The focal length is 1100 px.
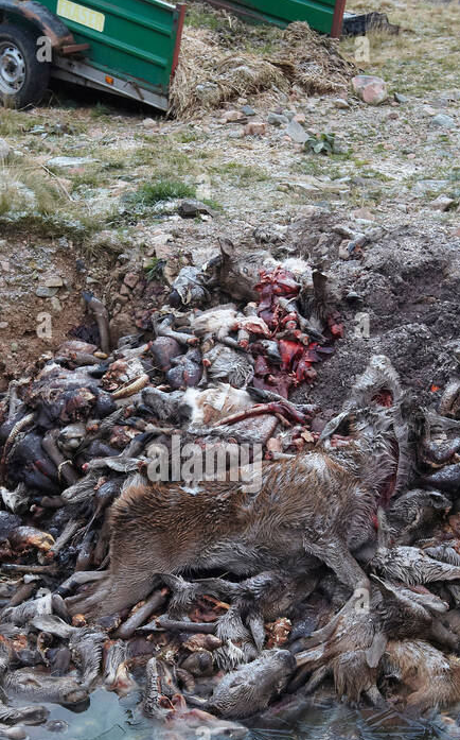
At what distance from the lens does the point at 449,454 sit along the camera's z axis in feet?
22.8

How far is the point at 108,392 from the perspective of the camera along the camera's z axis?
7644mm

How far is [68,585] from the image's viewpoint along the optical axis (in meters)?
6.74

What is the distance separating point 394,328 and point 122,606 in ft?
9.13

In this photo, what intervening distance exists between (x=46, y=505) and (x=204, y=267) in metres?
2.26

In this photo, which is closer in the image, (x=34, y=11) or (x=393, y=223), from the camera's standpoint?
(x=393, y=223)

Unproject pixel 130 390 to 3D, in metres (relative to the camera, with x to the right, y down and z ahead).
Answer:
(-0.68, 0.14, 7.58)

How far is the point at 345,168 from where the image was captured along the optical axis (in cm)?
1025

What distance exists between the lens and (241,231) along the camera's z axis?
29.3ft

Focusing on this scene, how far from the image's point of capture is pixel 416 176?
9981 millimetres

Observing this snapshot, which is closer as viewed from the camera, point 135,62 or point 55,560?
point 55,560

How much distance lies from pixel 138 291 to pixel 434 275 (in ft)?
7.18

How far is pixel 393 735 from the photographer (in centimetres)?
578

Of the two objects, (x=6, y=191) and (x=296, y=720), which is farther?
(x=6, y=191)

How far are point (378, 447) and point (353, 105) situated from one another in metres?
5.84

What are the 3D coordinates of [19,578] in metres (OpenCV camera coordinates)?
(-1.37, 1.34, 7.02)

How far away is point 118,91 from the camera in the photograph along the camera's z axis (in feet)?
36.5

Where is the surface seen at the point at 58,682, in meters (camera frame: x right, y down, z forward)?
(-0.98, 1.77, 6.10)

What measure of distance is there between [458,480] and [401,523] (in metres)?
0.44

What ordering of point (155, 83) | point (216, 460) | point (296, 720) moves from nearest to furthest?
1. point (296, 720)
2. point (216, 460)
3. point (155, 83)

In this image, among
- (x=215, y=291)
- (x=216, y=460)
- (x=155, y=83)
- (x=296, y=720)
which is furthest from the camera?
(x=155, y=83)

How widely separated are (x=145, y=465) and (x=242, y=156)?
4.32m

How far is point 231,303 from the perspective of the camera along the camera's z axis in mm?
8236
